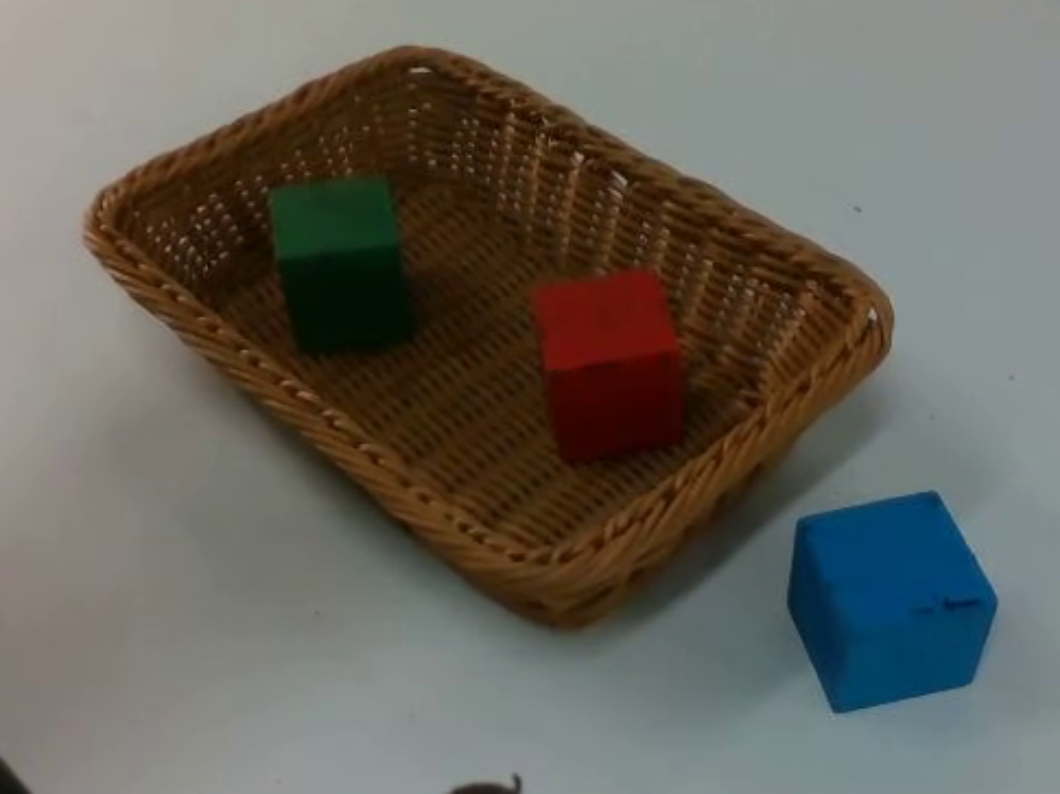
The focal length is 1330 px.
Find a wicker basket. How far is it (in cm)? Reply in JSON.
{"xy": [521, 195], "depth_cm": 60.1}
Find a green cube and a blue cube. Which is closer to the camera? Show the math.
Green cube: at (335, 228), depth: about 53.4 cm
Blue cube: at (894, 604), depth: about 41.5 cm
Depths: 41.5 < 53.4
Closer: blue cube
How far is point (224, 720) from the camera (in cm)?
45.4
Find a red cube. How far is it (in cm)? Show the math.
Pixel: (613, 364)
Opposite edges: (598, 278), (626, 451)
Apparent size = sqrt((626 - 598)^2 + (451 - 278)^2) = 175 px
Actual size: about 6.6 cm
Depth = focal length * actual size / apparent size = 1330 * 6.6 / 175 = 50.2 cm
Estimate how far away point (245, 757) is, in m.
0.444
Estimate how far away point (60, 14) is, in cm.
77.3
